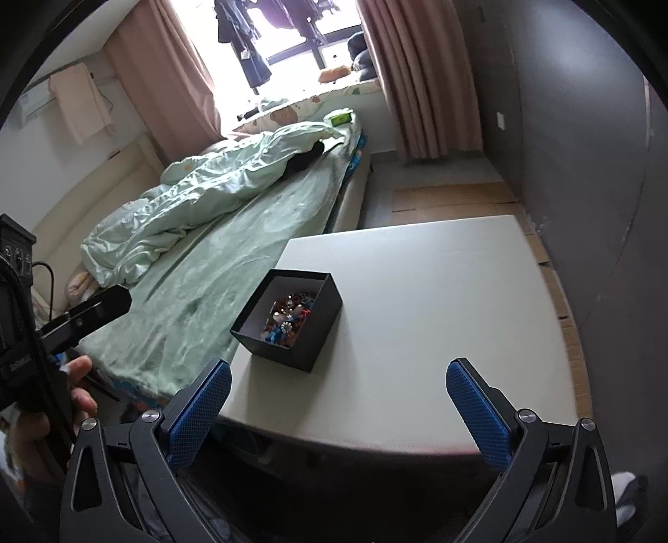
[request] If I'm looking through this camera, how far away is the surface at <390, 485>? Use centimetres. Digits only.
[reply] 47.0
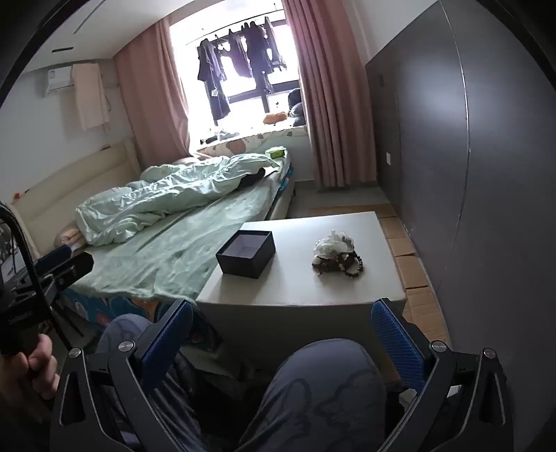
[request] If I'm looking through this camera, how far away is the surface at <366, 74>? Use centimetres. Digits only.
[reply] 132.7
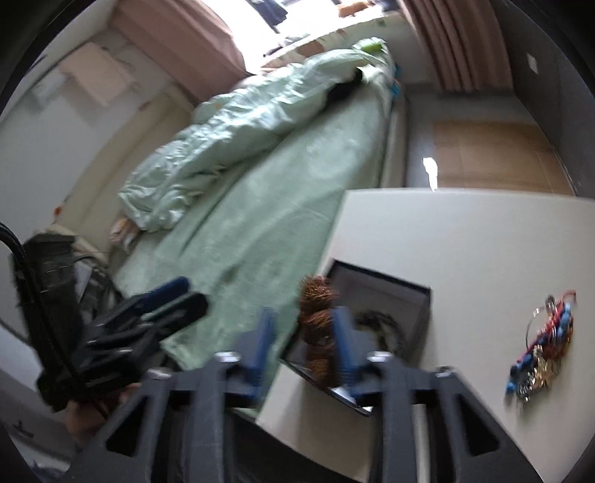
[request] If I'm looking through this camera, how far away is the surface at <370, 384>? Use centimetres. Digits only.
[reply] 6.4
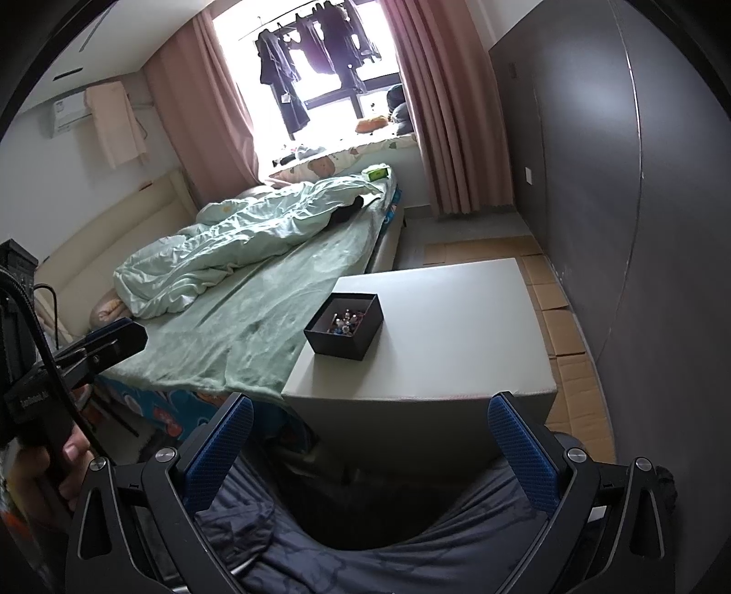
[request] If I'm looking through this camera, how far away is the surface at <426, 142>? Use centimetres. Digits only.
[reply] 150.7
